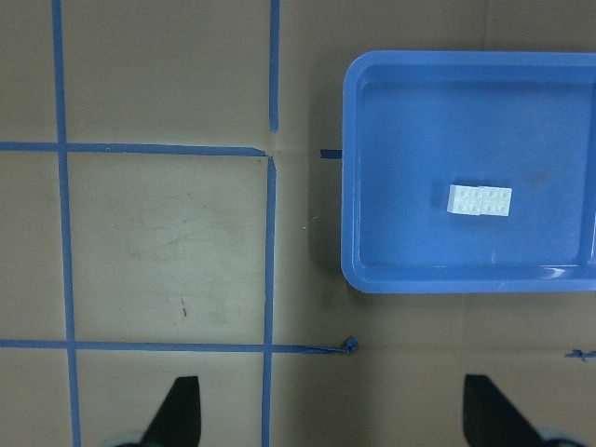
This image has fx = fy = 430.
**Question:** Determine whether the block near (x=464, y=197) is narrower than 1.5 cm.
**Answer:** No

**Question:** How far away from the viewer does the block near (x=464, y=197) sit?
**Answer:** Seen from the camera, the block near (x=464, y=197) lies at a depth of 19 in.

